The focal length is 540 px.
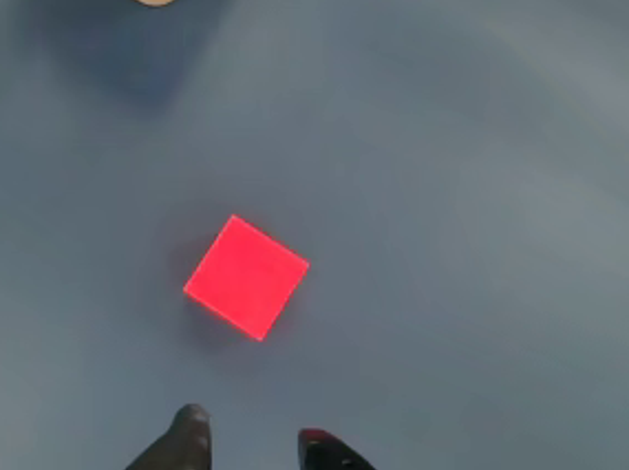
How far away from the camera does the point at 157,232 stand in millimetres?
221

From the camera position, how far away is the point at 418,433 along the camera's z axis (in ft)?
0.768

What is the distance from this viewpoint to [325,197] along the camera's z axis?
24.2 centimetres

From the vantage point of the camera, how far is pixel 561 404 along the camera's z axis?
0.827 feet

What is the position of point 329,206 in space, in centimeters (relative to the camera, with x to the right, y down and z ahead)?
(0.5, -1.1, 24.2)

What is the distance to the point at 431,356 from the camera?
242 mm

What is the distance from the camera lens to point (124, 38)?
232 millimetres

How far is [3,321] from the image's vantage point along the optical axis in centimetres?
19.8

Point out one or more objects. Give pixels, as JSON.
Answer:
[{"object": "red cube", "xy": [246, 279]}]

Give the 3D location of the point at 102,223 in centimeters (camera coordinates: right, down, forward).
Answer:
(-8.8, -0.5, 21.6)

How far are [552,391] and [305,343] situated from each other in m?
0.108

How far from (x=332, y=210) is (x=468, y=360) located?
86 millimetres

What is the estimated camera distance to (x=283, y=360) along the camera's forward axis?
0.225 meters

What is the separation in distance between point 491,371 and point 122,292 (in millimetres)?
159

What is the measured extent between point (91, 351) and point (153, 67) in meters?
0.125
